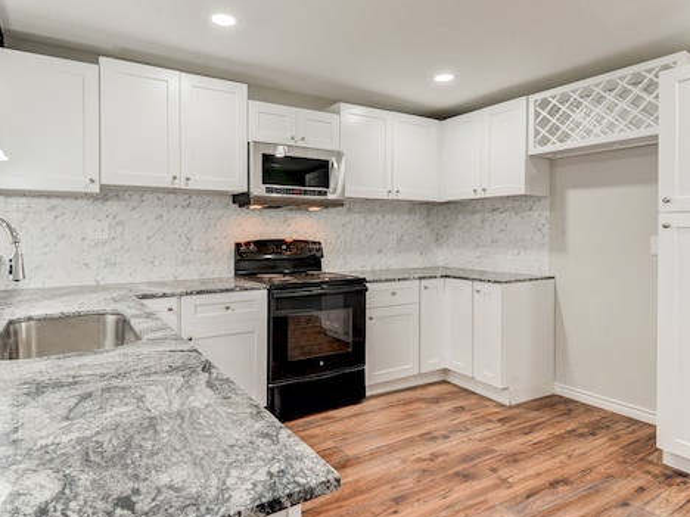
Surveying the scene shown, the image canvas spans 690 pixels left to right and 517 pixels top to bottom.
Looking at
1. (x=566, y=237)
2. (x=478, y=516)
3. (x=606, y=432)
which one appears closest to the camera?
(x=478, y=516)

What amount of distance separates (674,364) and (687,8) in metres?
1.85

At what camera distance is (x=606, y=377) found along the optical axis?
3.44 m

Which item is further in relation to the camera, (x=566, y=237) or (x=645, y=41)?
(x=566, y=237)

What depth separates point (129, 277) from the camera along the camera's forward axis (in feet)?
9.72

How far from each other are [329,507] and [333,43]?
2.56 m

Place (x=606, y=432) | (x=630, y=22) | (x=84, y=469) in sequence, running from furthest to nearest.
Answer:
(x=606, y=432), (x=630, y=22), (x=84, y=469)

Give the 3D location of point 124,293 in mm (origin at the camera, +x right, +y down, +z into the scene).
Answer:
(-1247, 198, 2383)

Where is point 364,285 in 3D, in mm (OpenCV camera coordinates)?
(135, 191, 3299)

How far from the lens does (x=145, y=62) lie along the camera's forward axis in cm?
285

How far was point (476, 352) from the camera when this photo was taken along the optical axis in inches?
141

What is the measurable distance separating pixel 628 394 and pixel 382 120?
9.02 ft

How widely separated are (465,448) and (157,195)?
8.62 ft

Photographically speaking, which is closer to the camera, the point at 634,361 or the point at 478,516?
the point at 478,516

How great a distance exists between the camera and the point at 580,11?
2.34 m

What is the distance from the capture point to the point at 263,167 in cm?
309

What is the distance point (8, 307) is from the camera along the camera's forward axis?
192 cm

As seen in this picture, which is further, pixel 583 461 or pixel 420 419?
pixel 420 419

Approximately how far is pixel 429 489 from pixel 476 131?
2.81 metres

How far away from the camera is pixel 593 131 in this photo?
10.4ft

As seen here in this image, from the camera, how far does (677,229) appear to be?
97.4 inches

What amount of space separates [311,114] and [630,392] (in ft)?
10.0

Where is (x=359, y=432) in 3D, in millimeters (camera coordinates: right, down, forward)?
(77, 1111, 2890)
